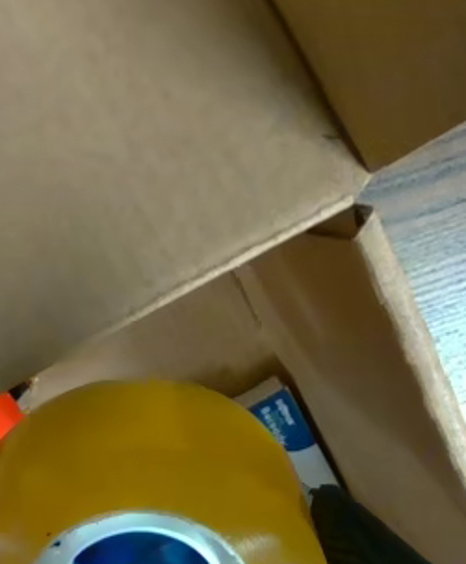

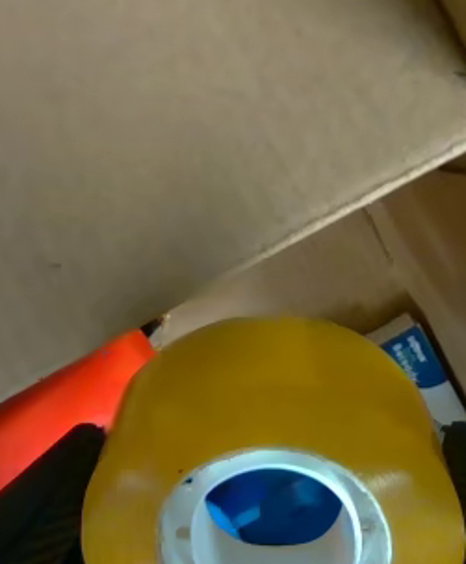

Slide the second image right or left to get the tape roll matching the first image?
left

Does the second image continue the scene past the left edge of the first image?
yes

